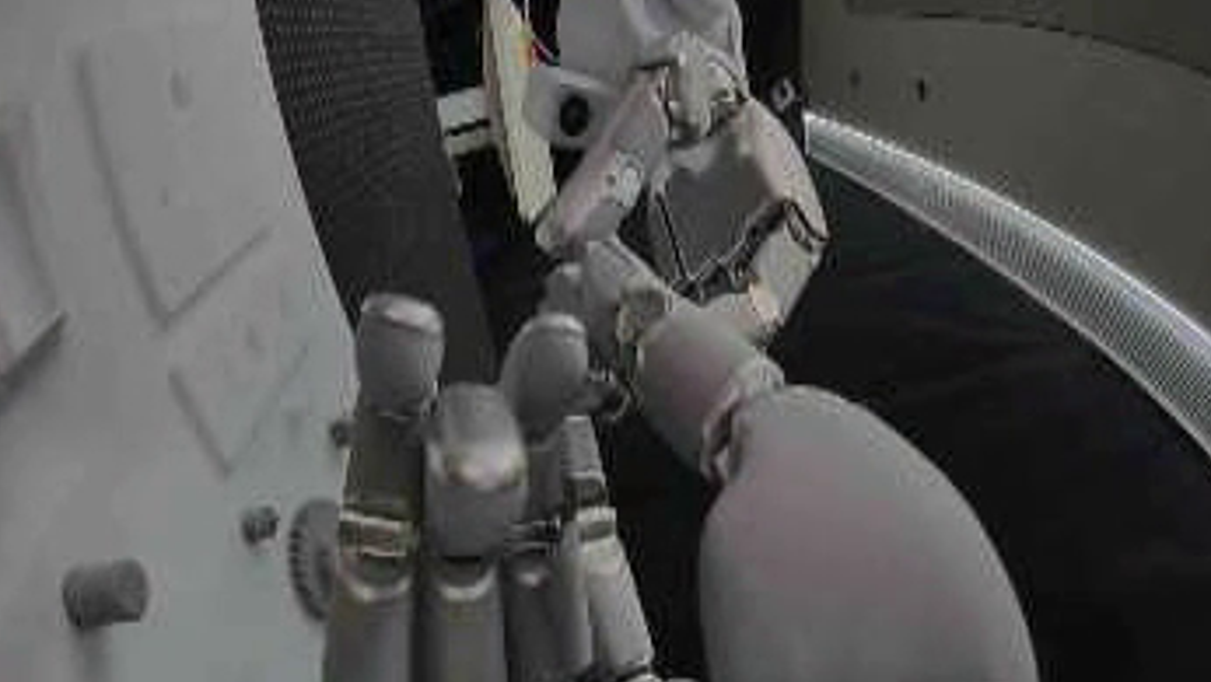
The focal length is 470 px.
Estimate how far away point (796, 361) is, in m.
1.143
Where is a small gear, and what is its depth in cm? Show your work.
Position in the image: (313, 536)
Edges: (313, 501), (313, 617)
Apparent span = 617 − 501 = 116 px
Physical span ≈ 5.3 cm
Depth = focal length × physical span / apparent span = 470 × 5.3 / 116 = 21.5 cm
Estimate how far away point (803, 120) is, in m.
2.177
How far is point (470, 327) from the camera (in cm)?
62.0
